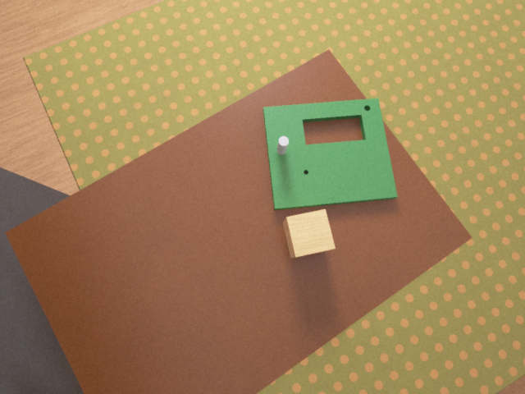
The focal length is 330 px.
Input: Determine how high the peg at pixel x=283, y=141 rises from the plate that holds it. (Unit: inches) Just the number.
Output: 1.2
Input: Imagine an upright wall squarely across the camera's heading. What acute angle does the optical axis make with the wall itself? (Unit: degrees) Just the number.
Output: 12
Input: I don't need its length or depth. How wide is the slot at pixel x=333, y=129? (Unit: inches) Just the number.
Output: 1.4
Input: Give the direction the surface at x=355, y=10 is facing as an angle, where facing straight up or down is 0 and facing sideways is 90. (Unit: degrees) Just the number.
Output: 0
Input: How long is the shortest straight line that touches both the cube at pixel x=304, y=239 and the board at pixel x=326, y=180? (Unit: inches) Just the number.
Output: 0.5
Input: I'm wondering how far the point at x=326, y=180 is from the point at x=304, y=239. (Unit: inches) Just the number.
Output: 3.6
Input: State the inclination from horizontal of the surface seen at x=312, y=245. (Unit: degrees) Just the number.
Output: 0
